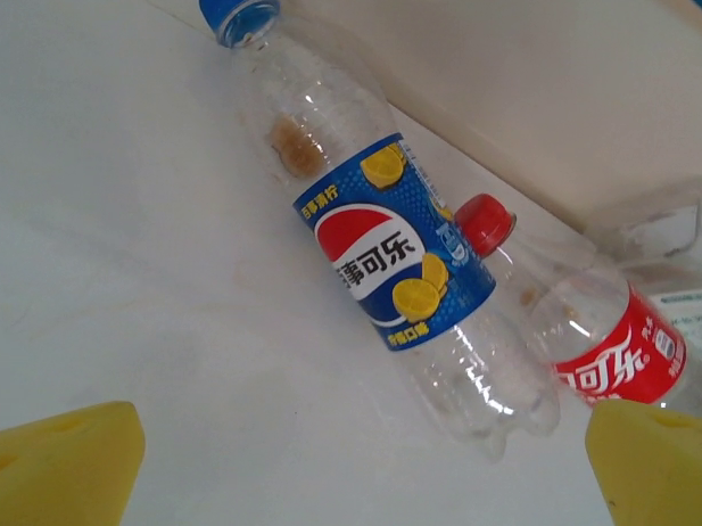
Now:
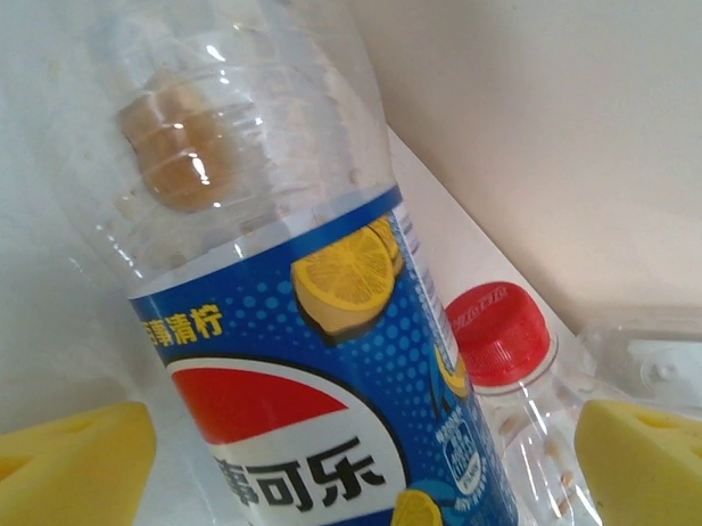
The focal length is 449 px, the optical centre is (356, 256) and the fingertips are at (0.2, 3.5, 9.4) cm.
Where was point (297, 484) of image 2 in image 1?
[378, 257]
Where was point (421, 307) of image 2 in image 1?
[419, 180]
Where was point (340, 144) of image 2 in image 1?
[367, 116]
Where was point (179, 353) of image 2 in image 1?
[320, 213]
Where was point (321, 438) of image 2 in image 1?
[384, 233]
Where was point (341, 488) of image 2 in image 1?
[397, 255]
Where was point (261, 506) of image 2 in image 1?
[365, 277]
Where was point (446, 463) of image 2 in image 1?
[443, 244]
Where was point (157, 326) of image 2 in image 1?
[310, 204]
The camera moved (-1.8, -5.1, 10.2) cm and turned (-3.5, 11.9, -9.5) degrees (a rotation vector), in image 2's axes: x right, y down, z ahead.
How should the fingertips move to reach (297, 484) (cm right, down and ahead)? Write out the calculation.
Match in image 1: (378, 257)
Lens distortion: small
Corrected for the turn = (378, 257) rotated by (3.5, -11.9, 9.5) degrees = (286, 225)
Shift in y = 225 - 484 = -259 px
Pixels from centre = 225 - 256 = -31 px
Depth = (focal length * move down - pixels from centre * move ahead) / shift = (449 * (-5.1) - (-31) * 10.2) / (-259) = (-2289.9 - (-316.2)) / (-259) = -1973.7 / (-259) = 7.6 cm
Right of the camera = (x - centre x) * depth / focal length = (297 - 356) * 7.6 / 449 = -1.0 cm
Down from the camera = (y - centre y) * depth / focal length = (484 - 256) * 7.6 / 449 = 3.9 cm
Offset = (right, down, depth) - fingertips = (-1.0, 3.9, 7.6) - (0.2, 3.5, 9.4) = (-1.2, 0.4, -1.8) cm
Between the fingers? yes
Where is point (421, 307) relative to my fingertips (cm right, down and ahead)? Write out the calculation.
Match in image 1: (419, 180)
Lens distortion: small
Corrected for the turn = (419, 180) rotated by (3.5, -11.9, 9.5) degrees = (340, 156)
Shift in y = 156 - 307 = -151 px
Pixels from centre = 156 - 256 = -100 px
Depth = (focal length * move down - pixels from centre * move ahead) / shift = (449 * (-5.1) - (-100) * 10.2) / (-151) = (-2289.9 - (-1020)) / (-151) = -1269.9 / (-151) = 8.4 cm
Right of the camera = (x - centre x) * depth / focal length = (421 - 356) * 8.4 / 449 = 1.2 cm
Down from the camera = (y - centre y) * depth / focal length = (307 - 256) * 8.4 / 449 = 1.0 cm
Offset = (right, down, depth) - fingertips = (1.2, 1.0, 8.4) - (0.2, 3.5, 9.4) = (1.0, -2.5, -1.0) cm
Between the fingers? no
